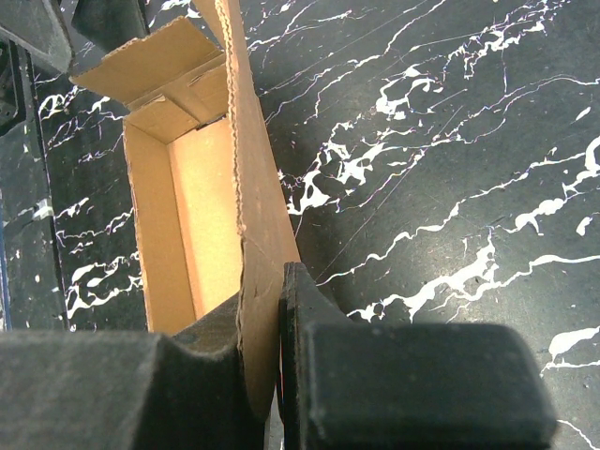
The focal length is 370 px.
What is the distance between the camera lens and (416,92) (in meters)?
0.256

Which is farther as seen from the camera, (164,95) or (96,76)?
(164,95)

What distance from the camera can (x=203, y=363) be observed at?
4.4cm

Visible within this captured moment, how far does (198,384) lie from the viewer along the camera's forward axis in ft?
0.158

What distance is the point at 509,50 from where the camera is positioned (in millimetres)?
241

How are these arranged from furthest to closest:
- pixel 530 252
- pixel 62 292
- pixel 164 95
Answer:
pixel 62 292 → pixel 164 95 → pixel 530 252

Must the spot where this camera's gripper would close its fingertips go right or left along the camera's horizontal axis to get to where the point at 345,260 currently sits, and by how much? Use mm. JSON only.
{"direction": "right", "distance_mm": 38}

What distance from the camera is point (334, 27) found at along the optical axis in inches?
11.46

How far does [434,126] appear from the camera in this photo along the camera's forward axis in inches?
9.73

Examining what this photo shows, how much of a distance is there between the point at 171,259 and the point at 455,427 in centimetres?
26.0

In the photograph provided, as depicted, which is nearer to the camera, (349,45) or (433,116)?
(433,116)

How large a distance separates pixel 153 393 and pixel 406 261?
0.706ft

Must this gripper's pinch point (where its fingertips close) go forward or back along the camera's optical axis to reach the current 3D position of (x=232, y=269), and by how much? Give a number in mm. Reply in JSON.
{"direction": "forward", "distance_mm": 120}

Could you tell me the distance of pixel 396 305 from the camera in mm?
230

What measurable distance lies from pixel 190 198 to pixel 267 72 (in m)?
0.121

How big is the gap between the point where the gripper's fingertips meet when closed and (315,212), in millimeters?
118

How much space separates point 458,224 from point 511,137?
6.4cm

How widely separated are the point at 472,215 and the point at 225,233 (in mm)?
171

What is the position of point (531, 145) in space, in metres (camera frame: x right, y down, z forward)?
(0.141, -0.051, 0.224)

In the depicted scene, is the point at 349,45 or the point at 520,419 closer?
the point at 520,419

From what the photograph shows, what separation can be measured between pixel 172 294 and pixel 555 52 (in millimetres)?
297

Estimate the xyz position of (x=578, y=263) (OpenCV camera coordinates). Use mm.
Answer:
(155, 20, 203)

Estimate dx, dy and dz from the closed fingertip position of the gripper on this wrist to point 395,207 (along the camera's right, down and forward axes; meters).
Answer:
(0.070, -0.031, 0.095)

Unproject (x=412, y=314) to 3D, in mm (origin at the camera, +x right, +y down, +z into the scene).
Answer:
(69, 53, 226)

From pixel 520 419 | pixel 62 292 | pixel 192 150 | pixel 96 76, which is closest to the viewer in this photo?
pixel 520 419

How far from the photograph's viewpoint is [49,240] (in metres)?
0.350

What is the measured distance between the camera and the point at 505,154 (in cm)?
22.8
